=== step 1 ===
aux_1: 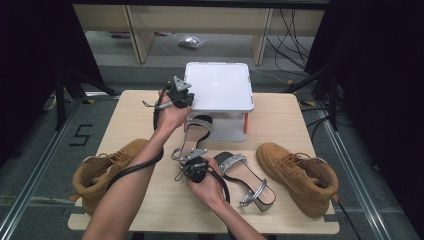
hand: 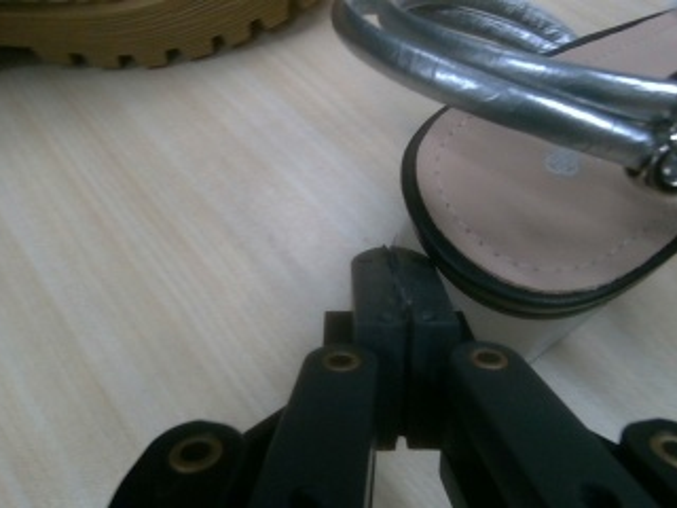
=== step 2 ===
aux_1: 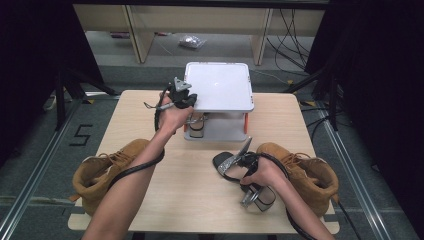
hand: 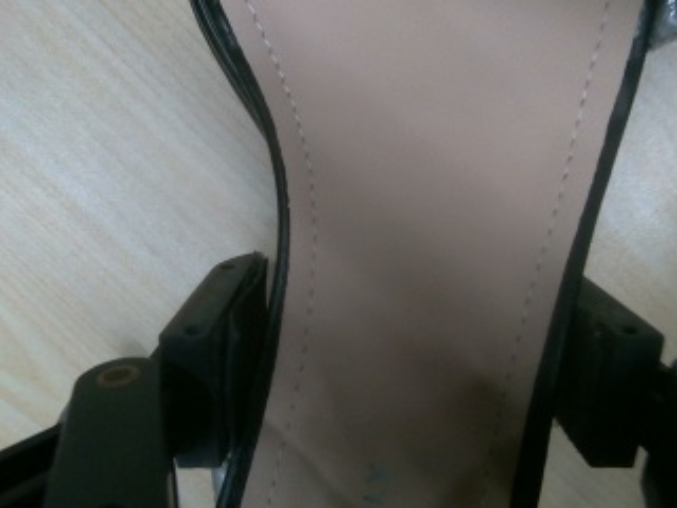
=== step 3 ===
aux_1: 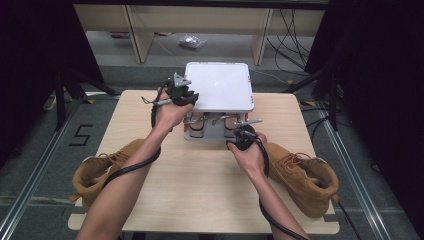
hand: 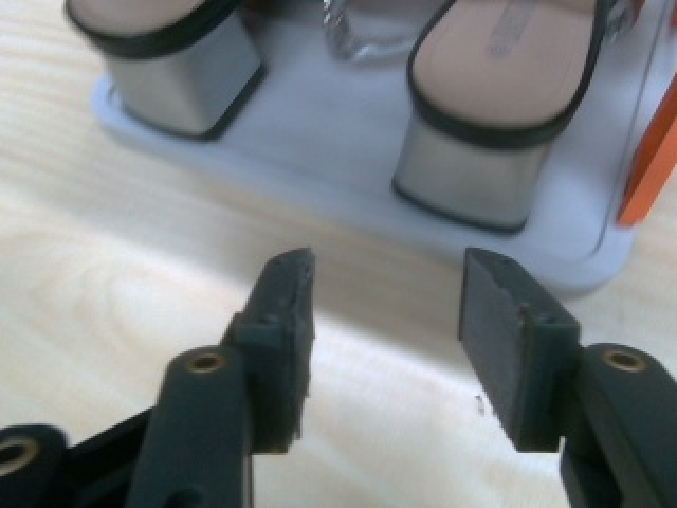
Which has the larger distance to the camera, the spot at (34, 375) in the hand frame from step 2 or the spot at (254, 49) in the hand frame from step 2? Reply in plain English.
Depth comparison of the spot at (34, 375) in the hand frame from step 2 and the spot at (254, 49) in the hand frame from step 2: the farther is the spot at (34, 375) in the hand frame from step 2.

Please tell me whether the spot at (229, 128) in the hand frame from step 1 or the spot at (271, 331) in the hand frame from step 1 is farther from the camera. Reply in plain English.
Comparing how far the spot at (229, 128) in the hand frame from step 1 and the spot at (271, 331) in the hand frame from step 1 are from the camera, the farther is the spot at (229, 128) in the hand frame from step 1.

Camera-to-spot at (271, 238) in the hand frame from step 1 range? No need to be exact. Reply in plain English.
The spot at (271, 238) in the hand frame from step 1 has a depth from the camera of 146 millimetres.

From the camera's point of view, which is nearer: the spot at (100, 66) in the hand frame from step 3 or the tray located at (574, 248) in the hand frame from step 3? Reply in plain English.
Looking at the spot at (100, 66) in the hand frame from step 3 and the tray located at (574, 248) in the hand frame from step 3, what sits nearer the lens is the tray located at (574, 248) in the hand frame from step 3.

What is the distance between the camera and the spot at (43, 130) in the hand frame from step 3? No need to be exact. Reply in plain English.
From the lens, the spot at (43, 130) in the hand frame from step 3 is about 227 millimetres away.

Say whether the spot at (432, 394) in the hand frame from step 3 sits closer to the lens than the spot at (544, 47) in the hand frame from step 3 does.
No.

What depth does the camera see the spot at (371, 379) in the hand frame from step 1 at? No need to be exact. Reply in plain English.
Looking through the camera, the spot at (371, 379) in the hand frame from step 1 is about 67 millimetres away.

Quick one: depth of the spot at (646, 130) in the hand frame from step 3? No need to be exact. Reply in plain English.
Looking through the camera, the spot at (646, 130) in the hand frame from step 3 is about 171 millimetres away.

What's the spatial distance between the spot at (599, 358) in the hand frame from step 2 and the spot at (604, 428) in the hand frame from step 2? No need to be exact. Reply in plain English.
The distance of the spot at (599, 358) in the hand frame from step 2 from the spot at (604, 428) in the hand frame from step 2 is about 11 millimetres.

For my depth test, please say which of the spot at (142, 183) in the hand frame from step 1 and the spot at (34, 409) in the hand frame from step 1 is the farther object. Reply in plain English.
In terms of distance to the camera, between the spot at (142, 183) in the hand frame from step 1 and the spot at (34, 409) in the hand frame from step 1 the larger belongs to the spot at (142, 183) in the hand frame from step 1.

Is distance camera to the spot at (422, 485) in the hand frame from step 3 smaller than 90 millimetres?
No.

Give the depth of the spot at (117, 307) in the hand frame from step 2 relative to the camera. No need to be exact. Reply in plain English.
From where the picture was taken, the spot at (117, 307) in the hand frame from step 2 is about 121 millimetres away.

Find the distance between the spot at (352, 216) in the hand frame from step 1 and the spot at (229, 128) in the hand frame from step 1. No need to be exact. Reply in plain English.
As the crow flies, the spot at (352, 216) in the hand frame from step 1 to the spot at (229, 128) in the hand frame from step 1 is 59 millimetres.

